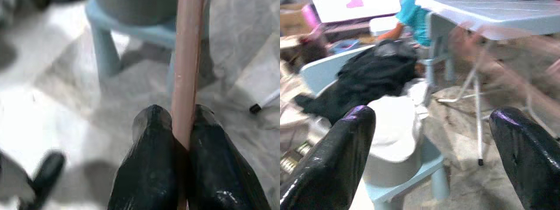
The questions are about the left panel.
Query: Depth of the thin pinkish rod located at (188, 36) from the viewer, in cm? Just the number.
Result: 7.3
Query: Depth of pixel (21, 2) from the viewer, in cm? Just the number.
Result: 98.4
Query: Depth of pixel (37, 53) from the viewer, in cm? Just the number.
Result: 89.0
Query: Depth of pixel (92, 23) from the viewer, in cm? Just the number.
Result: 64.0
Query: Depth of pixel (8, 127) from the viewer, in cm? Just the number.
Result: 79.9
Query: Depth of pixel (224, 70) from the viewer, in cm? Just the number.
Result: 80.7
